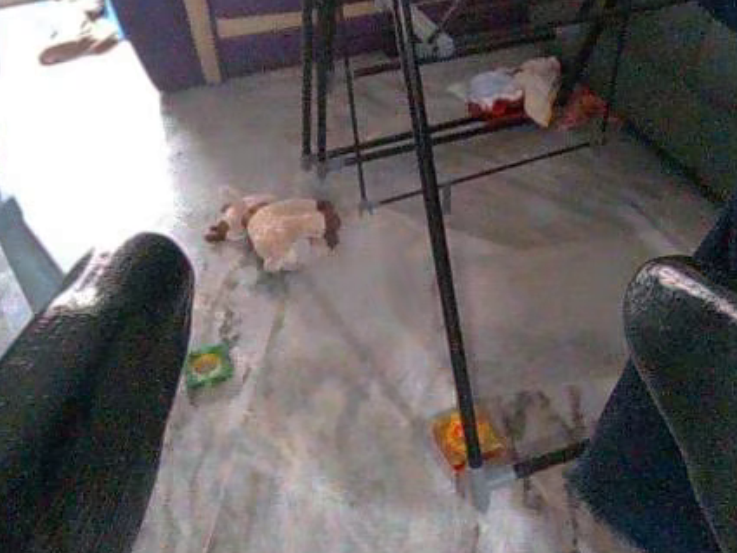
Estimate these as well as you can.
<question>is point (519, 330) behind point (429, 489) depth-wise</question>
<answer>Yes</answer>
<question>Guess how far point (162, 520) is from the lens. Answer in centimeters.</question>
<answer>85.6cm from the camera.</answer>
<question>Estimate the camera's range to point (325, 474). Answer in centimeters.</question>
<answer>Approximately 88.8cm.</answer>
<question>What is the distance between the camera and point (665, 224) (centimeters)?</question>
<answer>I'd estimate 117.1cm.</answer>
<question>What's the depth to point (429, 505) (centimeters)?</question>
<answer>It's 84.9cm away.</answer>
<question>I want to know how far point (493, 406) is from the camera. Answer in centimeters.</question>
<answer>Its depth is about 94.1cm.</answer>
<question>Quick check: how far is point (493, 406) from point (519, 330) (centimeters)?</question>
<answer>Best guess: 14.3cm.</answer>
